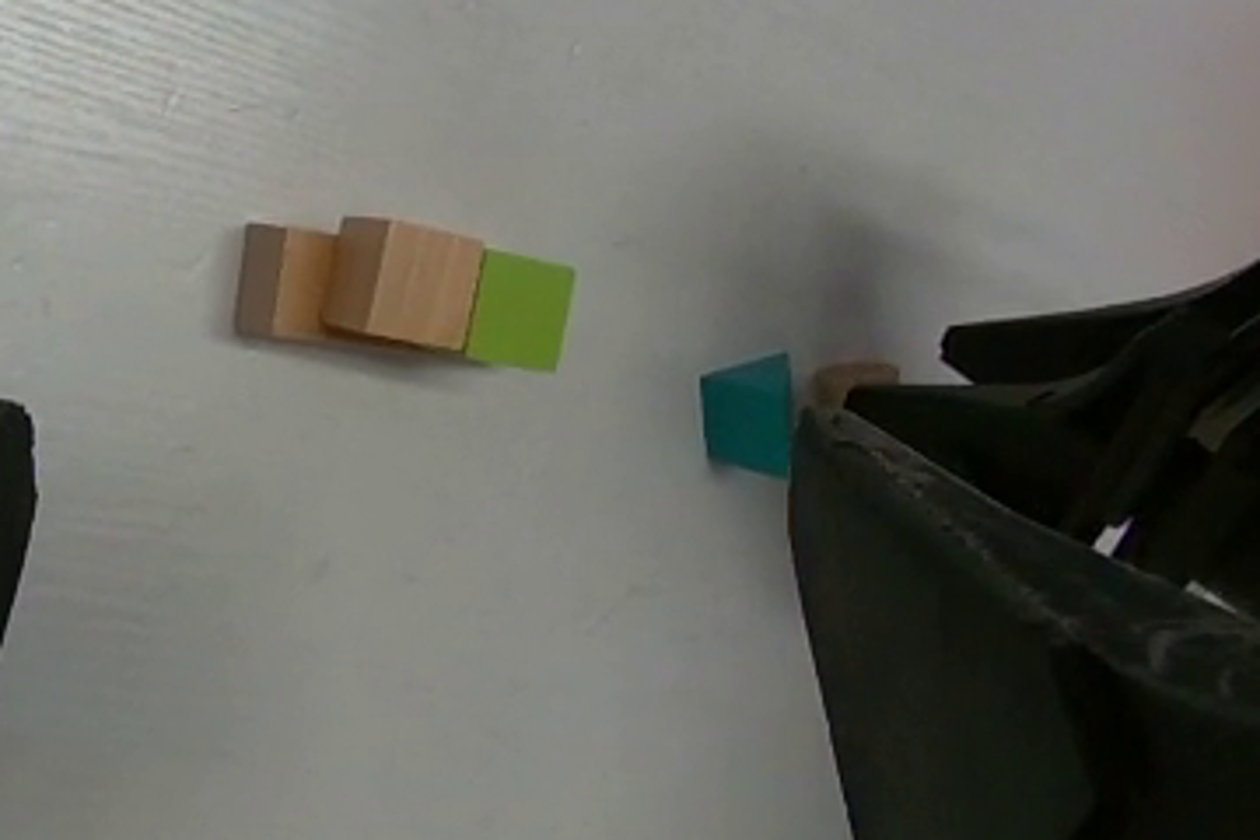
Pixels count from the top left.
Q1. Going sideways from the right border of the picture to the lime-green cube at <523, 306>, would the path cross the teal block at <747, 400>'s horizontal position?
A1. yes

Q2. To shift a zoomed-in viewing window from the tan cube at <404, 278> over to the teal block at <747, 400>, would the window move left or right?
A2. right

